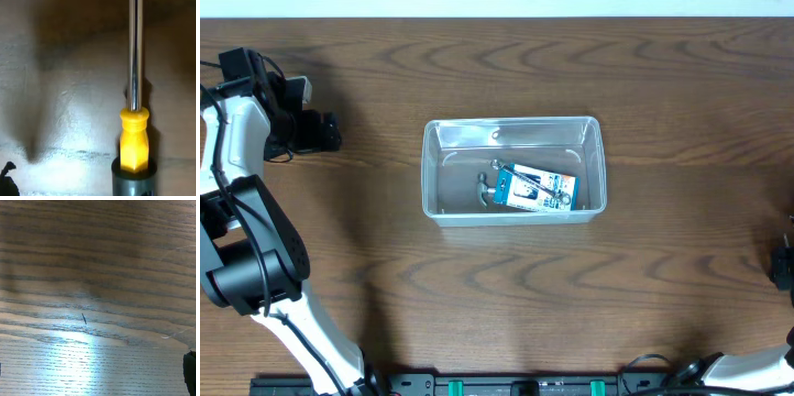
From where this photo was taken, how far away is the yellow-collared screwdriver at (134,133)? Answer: The camera is 90 millimetres from the yellow-collared screwdriver at (134,133).
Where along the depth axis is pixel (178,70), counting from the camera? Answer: Close to 91 millimetres.
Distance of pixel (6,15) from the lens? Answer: 89 millimetres from the camera.
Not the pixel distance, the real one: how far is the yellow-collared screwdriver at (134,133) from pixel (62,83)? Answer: The distance is about 32 millimetres.
